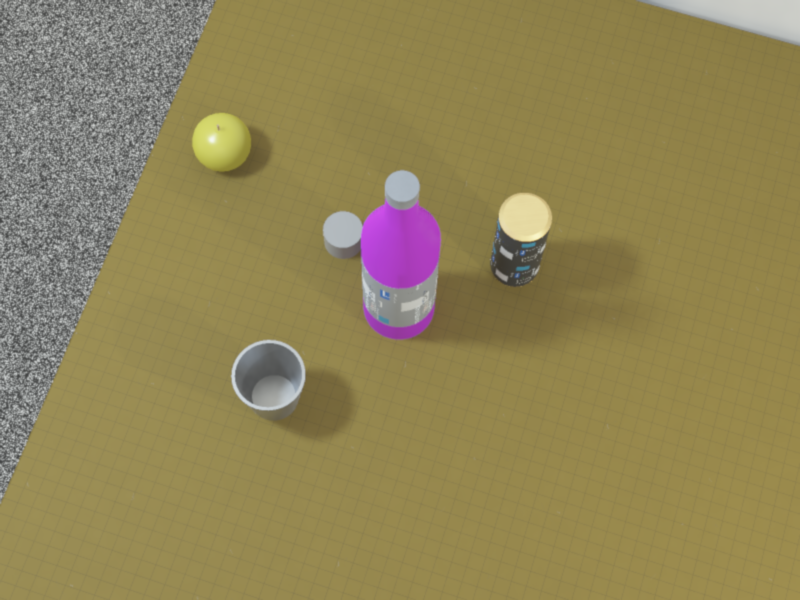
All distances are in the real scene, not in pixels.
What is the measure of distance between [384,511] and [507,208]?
0.331 m

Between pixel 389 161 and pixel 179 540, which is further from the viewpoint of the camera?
pixel 389 161

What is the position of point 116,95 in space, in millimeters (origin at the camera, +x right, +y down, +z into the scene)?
(-510, -368, 2543)

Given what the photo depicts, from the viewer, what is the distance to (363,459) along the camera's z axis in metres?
1.457

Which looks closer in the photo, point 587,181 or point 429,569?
point 429,569

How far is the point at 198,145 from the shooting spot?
152.9 cm

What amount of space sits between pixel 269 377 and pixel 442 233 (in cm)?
24.8

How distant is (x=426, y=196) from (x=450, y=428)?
0.872 feet

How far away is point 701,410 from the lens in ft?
4.853

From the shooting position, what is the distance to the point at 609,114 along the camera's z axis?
5.252 ft

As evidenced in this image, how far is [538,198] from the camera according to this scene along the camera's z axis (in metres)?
1.416

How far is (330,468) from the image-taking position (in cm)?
145.3

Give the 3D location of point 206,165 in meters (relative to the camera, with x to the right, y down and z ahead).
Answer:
(-0.211, -0.147, 1.542)

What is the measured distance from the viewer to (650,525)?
1436 millimetres

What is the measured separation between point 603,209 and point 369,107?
0.943ft

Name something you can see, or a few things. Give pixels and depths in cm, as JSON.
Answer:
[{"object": "bottle", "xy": [400, 261], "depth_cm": 131.6}, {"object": "cup", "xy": [269, 378], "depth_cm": 148.2}]

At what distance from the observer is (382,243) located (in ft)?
4.292

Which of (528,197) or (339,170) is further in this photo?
(339,170)
